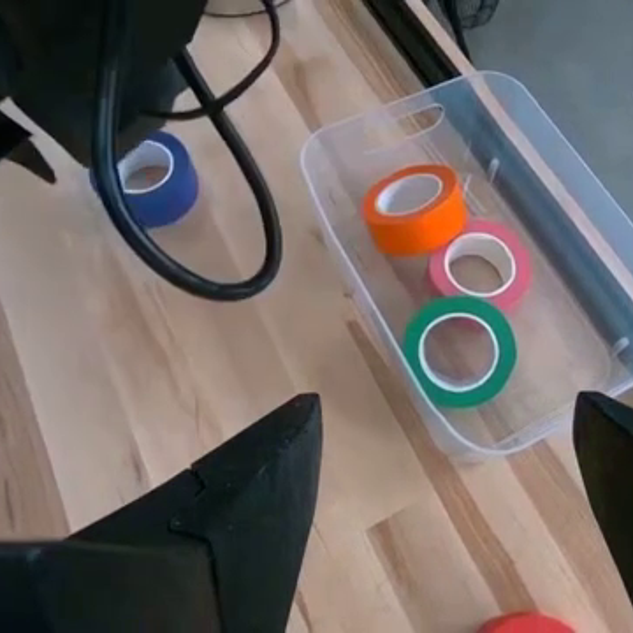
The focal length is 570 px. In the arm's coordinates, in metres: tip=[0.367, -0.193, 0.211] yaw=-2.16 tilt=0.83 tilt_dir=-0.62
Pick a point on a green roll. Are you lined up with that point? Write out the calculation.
Green roll: at (452, 394)
Spot straight below the gripper: (409, 538)
Offset right in the image ≈ 0.022 m
Offset up in the image ≈ 0.070 m
Image right, in the arm's axes = (cos(yaw), sin(yaw)) = (cos(-2.16), sin(-2.16)) = (-0.556, -0.831)
Image up, in the arm's axes = (-sin(yaw), cos(yaw)) = (0.831, -0.556)
Move = offset right × image right + offset up × image up = 0.022 × (-0.556, -0.831) + 0.070 × (0.831, -0.556) = (0.046, -0.057) m
Goal = tip + move = (0.367, -0.193) + (0.046, -0.057) = (0.413, -0.250) m
Distance to move = √(0.046² + (-0.057)²) = 0.073 m
Lined up (within 0.02 m)? 0.073 ≥ 0.02, so no
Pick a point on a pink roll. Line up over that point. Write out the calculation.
Pink roll: at (487, 240)
Spot straight below the gripper: (409, 538)
Offset right in the image ≈ 0.046 m
Offset up in the image ≈ 0.168 m
Image right, in the arm's axes = (cos(yaw), sin(yaw)) = (cos(-2.16), sin(-2.16)) = (-0.556, -0.831)
Image up, in the arm's axes = (-sin(yaw), cos(yaw)) = (0.831, -0.556)
Move = offset right × image right + offset up × image up = 0.046 × (-0.556, -0.831) + 0.168 × (0.831, -0.556) = (0.114, -0.132) m
Goal = tip + move = (0.367, -0.193) + (0.114, -0.132) = (0.481, -0.325) m
Distance to move = √(0.114² + (-0.132)²) = 0.174 m
Lined up to begin with (within 0.02 m)? 0.174 ≥ 0.02, so no
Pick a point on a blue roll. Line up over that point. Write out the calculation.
Blue roll: at (159, 203)
Spot straight below the gripper: (409, 538)
Offset right in the image ≈ -0.159 m
Offset up in the image ≈ 0.191 m
Image right, in the arm's axes = (cos(yaw), sin(yaw)) = (cos(-2.16), sin(-2.16)) = (-0.556, -0.831)
Image up, in the arm's axes = (-sin(yaw), cos(yaw)) = (0.831, -0.556)
Move = offset right × image right + offset up × image up = -0.159 × (-0.556, -0.831) + 0.191 × (0.831, -0.556) = (0.247, 0.026) m
Goal = tip + move = (0.367, -0.193) + (0.247, 0.026) = (0.614, -0.167) m
Distance to move = √(0.247² + 0.026²) = 0.248 m
Lined up to begin with (within 0.02 m)? 0.248 ≥ 0.02, so no
